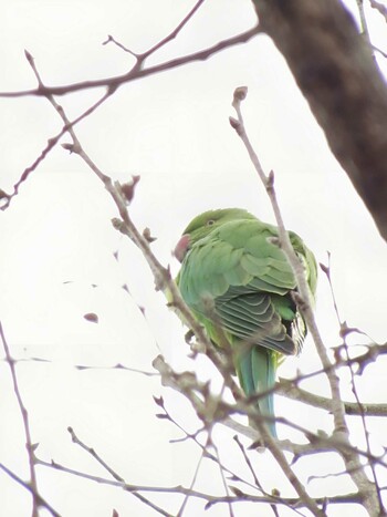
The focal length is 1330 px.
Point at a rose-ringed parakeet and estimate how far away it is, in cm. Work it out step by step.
Position in the image: (243, 292)
Edges: (217, 210), (274, 436)
Span in pixels = sqrt((274 - 217)^2 + (436 - 210)^2) = 233 px
Physical span: about 22.0 cm
Distance = focal length * physical span / span in pixels = 1330 * 22.0 / 233 = 125.6 cm
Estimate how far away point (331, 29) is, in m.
0.60
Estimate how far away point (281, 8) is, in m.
0.60
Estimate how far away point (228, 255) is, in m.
1.32
